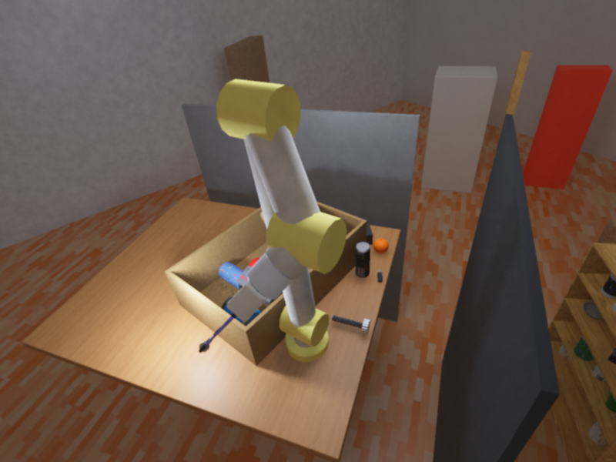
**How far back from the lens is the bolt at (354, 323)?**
1.14 metres.

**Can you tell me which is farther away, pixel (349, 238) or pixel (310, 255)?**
Pixel (349, 238).

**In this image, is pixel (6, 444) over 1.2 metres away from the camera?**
Yep.

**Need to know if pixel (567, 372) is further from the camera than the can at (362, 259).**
Yep.

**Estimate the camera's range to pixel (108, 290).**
1.39 metres.

